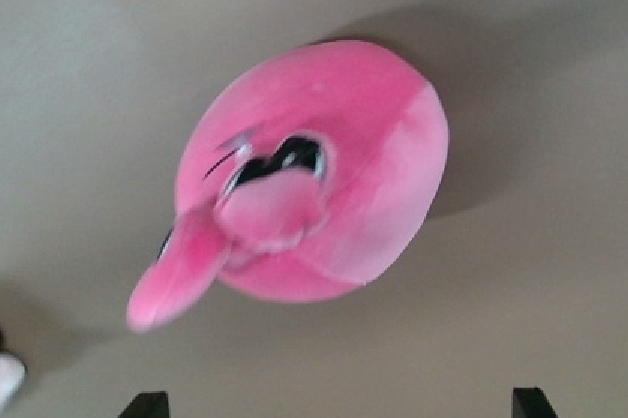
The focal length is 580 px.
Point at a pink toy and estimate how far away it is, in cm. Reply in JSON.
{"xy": [312, 167], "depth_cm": 24.9}
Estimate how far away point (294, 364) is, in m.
0.55
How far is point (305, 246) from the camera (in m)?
0.30
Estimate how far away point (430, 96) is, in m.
0.35
